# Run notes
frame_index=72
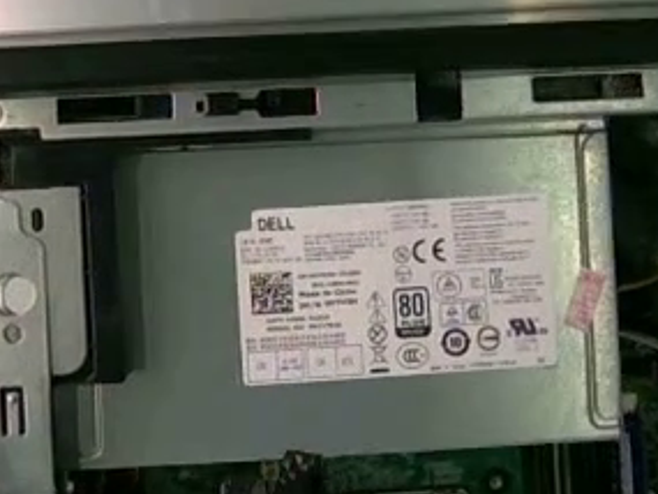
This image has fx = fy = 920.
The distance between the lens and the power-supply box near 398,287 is 23 cm.
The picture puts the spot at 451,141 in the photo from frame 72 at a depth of 23 cm.
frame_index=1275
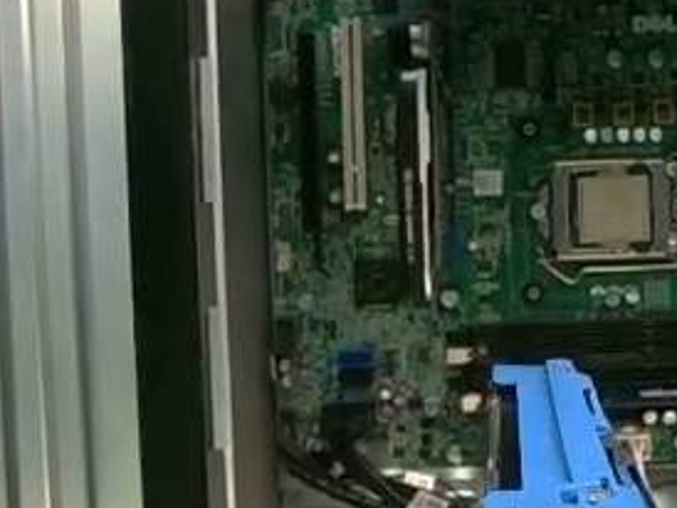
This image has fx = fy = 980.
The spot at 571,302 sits 44 cm from the camera.
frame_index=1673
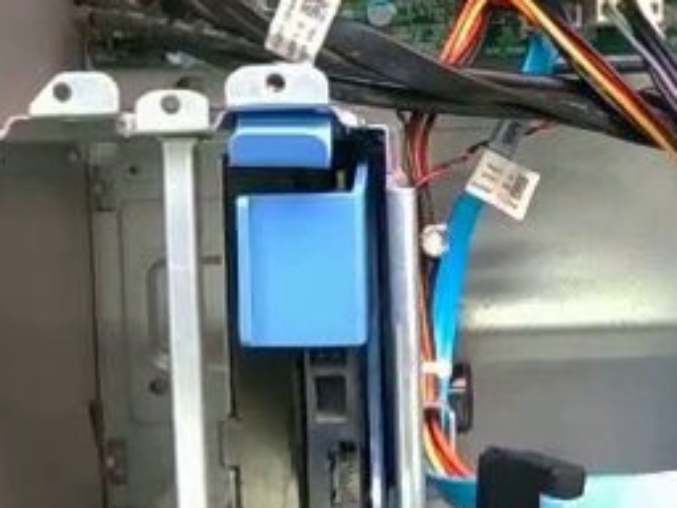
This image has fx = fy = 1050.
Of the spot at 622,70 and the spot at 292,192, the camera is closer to the spot at 292,192.
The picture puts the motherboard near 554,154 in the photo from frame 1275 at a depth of 44 cm.
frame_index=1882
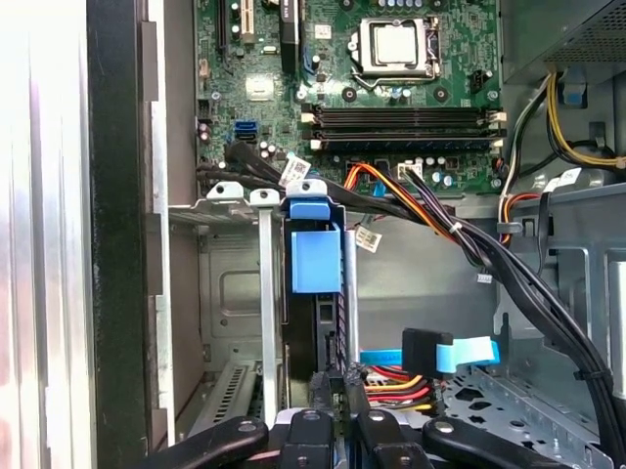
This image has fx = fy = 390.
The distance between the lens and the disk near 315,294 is 17 cm.
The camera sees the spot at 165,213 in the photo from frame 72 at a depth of 22 cm.
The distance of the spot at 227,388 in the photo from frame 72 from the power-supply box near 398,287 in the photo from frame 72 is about 5 cm.
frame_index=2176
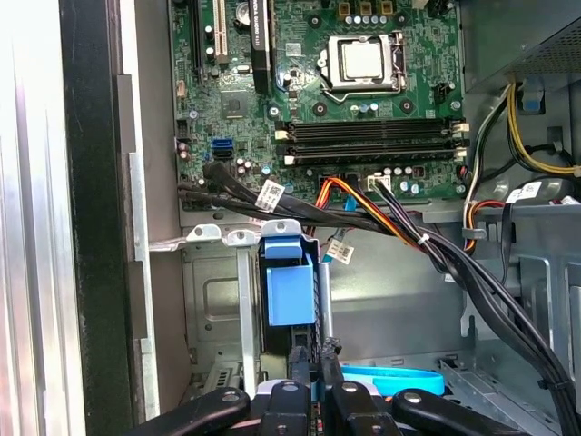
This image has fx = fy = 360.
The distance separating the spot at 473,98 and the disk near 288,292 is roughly 27 cm.
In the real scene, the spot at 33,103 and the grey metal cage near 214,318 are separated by 24 cm, point to point.
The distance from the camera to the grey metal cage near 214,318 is 31 cm.
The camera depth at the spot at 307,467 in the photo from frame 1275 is 42 cm.
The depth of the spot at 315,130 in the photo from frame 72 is 22 cm.
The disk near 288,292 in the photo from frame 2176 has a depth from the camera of 16 cm.
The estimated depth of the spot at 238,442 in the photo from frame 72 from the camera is 23 cm.
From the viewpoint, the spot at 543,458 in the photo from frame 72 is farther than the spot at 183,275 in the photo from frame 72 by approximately 16 cm.
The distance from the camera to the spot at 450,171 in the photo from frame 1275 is 43 cm.
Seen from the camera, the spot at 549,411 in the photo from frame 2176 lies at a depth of 23 cm.
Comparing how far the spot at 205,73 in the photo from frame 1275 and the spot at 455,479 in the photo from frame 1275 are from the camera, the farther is the spot at 455,479 in the photo from frame 1275.
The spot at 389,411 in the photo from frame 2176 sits 11 cm from the camera.
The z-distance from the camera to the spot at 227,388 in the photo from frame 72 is 22 cm.
